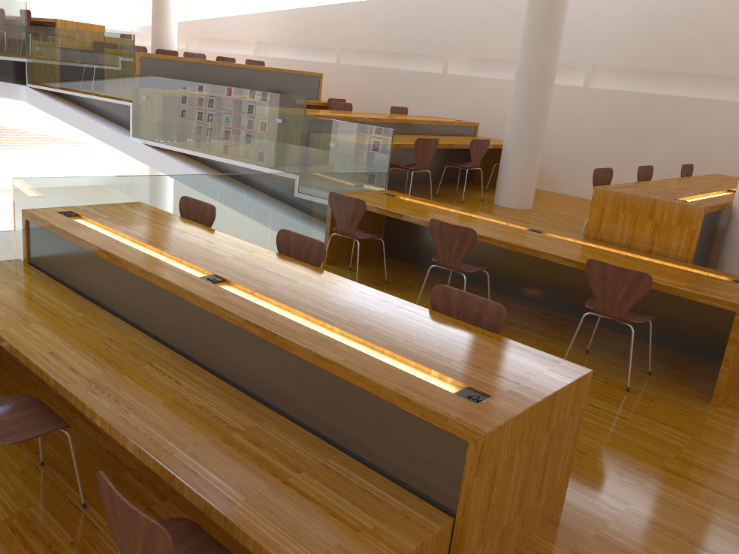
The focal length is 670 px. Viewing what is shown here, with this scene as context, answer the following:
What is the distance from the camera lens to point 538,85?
6.92 metres

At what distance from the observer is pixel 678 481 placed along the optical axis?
116 inches

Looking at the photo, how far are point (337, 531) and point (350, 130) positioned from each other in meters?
4.81

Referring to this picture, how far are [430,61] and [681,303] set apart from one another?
6769 millimetres

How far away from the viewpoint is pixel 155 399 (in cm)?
254

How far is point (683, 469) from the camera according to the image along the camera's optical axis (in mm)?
3055

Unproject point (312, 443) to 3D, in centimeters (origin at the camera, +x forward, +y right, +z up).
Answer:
(236, -20, -59)

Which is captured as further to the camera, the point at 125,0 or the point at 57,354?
the point at 125,0

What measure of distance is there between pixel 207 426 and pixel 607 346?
304 centimetres

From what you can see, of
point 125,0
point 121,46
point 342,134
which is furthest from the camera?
point 125,0

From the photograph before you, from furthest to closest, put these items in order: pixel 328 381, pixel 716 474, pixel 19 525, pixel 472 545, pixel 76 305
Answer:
pixel 76 305 → pixel 716 474 → pixel 19 525 → pixel 328 381 → pixel 472 545

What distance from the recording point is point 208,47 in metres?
13.7

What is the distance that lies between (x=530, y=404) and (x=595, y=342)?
103 inches

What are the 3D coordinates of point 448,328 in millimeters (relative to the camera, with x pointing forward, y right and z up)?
(2741, 326, -211)

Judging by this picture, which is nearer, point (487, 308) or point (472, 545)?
point (472, 545)

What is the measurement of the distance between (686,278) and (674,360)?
25.4 inches

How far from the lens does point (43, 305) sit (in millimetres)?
3324

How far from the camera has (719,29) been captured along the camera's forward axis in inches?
291

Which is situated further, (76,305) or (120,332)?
(76,305)

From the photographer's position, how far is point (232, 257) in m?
3.39

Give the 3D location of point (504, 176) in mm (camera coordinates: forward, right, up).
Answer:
(7275, 1471, 1103)

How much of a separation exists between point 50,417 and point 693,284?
3.46 m

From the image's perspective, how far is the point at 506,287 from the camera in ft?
17.6
